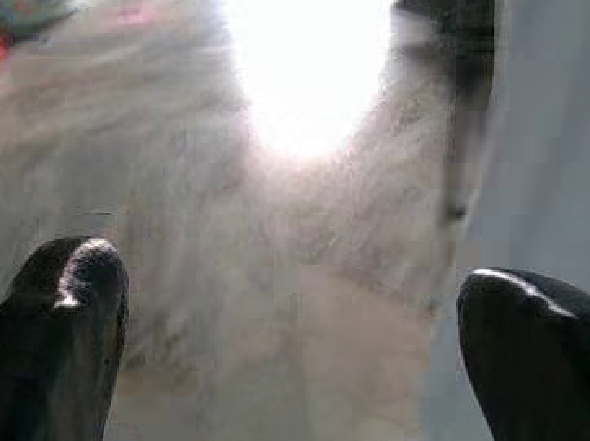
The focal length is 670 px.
Input: Estimate the distance from the camera to pixel <126, 230>.
Output: 1203 mm.
Input: How far into the scene is pixel <310, 427>, counting from the camera?
Output: 898 mm.
Input: Depth of pixel <478, 316> from the viewer?
Output: 101 mm.
Input: Let me know whether pixel <123, 222> is farther from the camera than 700 mm.
Output: Yes.
Input: If I'm looking through this camera, how far away is pixel <211, 277>?
Output: 1110 mm.
Input: Which of pixel <313, 340> and pixel <70, 256> is the camera farther from?
Output: Pixel <313, 340>.
Input: Not the pixel distance, the real one: how far is pixel <126, 230> from pixel <211, 277>?
Output: 208 mm.
Input: For the log: distance between pixel <70, 256> and pixel <478, 316>?
Output: 60 mm.
